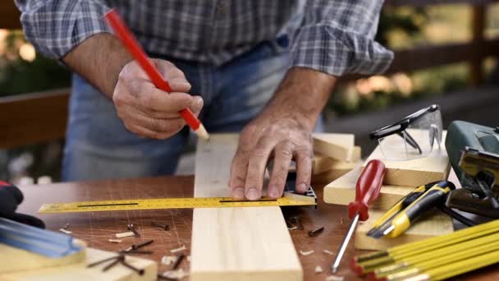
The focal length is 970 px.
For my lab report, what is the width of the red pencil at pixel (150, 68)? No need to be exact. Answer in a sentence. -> I'd say 11 mm.
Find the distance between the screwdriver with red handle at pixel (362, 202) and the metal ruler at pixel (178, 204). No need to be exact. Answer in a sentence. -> That's roughly 220 mm.
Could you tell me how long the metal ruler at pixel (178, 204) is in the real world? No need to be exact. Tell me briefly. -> Somewhere around 308 mm.
